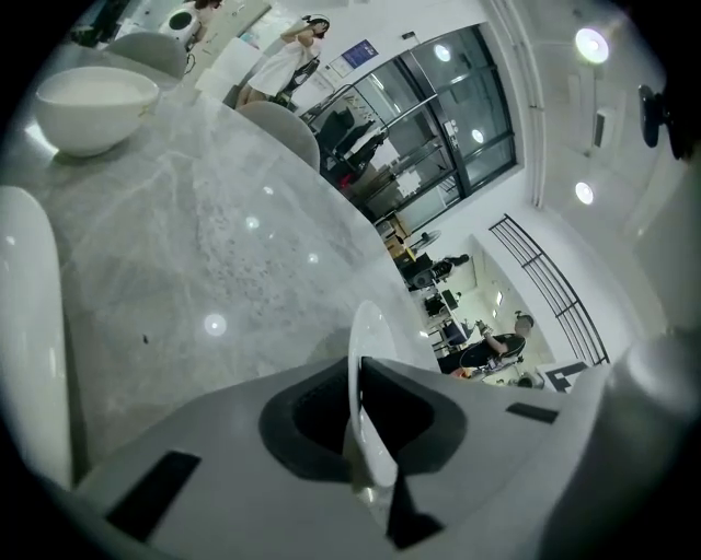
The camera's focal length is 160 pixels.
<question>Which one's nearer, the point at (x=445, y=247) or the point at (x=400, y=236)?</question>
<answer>point at (x=400, y=236)</answer>
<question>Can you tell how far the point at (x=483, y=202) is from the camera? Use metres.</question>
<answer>3.5</answer>
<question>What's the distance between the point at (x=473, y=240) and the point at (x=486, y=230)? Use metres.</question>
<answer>0.5</answer>
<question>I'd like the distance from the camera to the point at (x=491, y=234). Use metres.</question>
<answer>4.0</answer>
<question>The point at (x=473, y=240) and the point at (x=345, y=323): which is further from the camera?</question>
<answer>point at (x=473, y=240)</answer>
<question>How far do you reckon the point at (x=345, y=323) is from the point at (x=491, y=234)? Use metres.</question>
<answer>5.7</answer>
